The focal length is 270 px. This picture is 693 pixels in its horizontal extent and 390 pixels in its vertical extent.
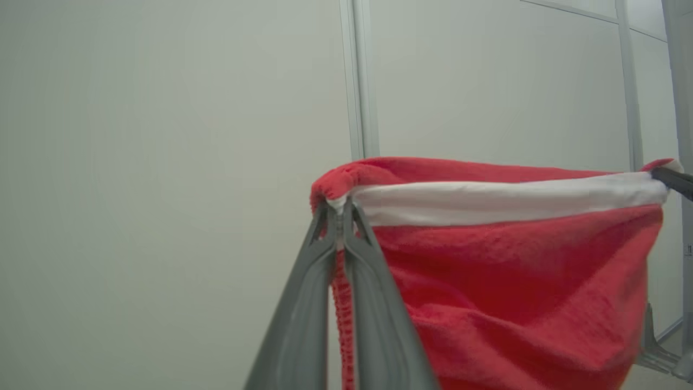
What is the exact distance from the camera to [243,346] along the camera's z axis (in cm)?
49.9

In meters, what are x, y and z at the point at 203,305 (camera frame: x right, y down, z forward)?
(-0.260, 0.218, 0.480)

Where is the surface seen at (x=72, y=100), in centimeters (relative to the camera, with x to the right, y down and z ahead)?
(-46.2, -14.7, 42.4)

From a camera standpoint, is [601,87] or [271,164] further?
[601,87]

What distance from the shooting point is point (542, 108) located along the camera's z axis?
766 mm

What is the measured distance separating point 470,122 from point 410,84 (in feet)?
0.65

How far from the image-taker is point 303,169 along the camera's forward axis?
55.3 centimetres

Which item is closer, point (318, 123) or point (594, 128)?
point (318, 123)

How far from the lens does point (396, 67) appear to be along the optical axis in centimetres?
64.1

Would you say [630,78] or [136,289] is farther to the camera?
[630,78]

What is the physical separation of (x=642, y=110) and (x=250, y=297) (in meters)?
1.31

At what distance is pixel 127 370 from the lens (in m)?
0.44

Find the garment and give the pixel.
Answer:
[509, 260]

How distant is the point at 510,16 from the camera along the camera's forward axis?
73.0cm

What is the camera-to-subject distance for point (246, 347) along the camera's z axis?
0.50 meters

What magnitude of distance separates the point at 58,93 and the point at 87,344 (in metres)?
0.42

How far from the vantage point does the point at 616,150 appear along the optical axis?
854 millimetres

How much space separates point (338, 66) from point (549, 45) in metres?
0.66
